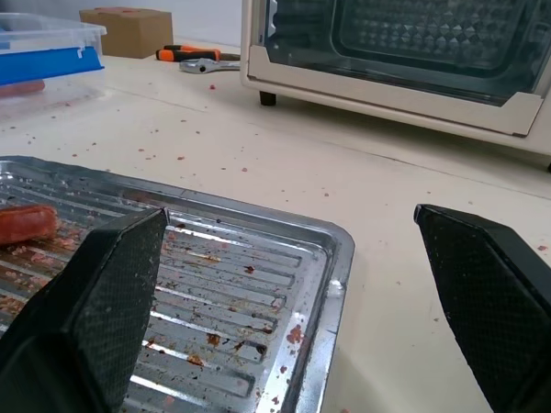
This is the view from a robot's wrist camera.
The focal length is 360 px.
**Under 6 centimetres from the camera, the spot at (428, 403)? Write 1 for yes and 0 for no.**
0

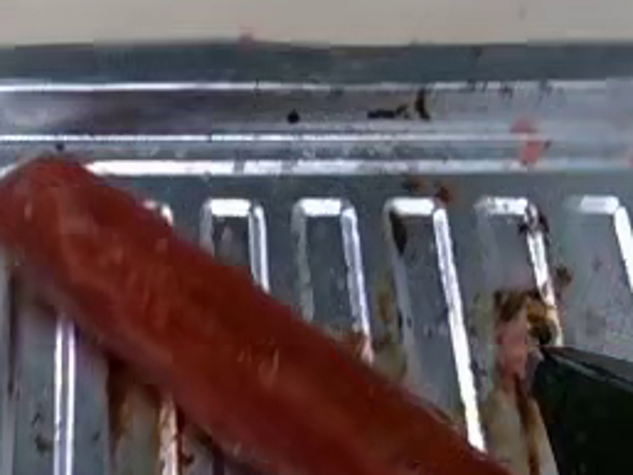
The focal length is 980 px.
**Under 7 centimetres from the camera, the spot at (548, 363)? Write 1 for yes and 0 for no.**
0

